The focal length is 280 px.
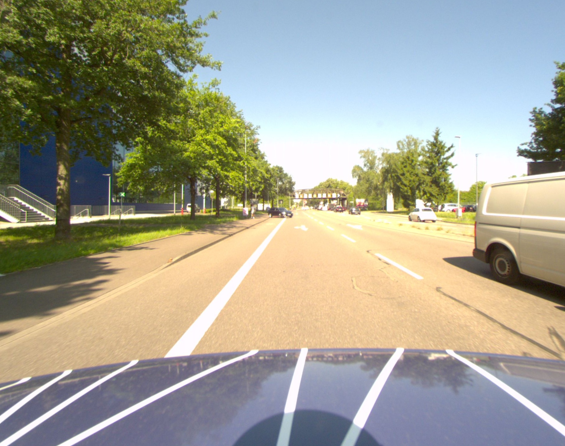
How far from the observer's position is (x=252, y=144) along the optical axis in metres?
37.8

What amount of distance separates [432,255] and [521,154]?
1934 centimetres

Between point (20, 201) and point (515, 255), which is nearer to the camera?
point (515, 255)

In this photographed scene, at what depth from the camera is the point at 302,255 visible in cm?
951

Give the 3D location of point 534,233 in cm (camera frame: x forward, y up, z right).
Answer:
(408, -16, 391)

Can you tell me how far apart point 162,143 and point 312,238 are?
30.6 ft

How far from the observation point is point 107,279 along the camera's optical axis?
685 cm

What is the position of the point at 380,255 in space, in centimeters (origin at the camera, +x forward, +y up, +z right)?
(886, -102, 317)

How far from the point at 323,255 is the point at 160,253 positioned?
542 centimetres

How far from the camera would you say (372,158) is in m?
74.9

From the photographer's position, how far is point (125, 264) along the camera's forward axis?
8.13 metres

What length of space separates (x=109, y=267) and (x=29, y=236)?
10798mm

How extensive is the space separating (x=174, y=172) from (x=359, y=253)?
18.8 m

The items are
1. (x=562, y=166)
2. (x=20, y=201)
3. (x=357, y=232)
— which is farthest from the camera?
(x=20, y=201)

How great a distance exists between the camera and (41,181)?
1115 inches

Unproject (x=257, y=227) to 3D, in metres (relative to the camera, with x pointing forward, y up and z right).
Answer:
(22.39, -0.30, -1.83)

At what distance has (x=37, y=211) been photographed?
24129mm

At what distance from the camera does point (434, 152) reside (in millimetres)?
42302

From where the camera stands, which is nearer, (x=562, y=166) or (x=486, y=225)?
(x=486, y=225)

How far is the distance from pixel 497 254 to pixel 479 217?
878mm

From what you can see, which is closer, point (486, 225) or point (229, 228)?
point (486, 225)

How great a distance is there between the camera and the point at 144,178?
2852cm

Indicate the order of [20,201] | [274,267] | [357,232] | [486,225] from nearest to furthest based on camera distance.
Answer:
[486,225] < [274,267] < [357,232] < [20,201]
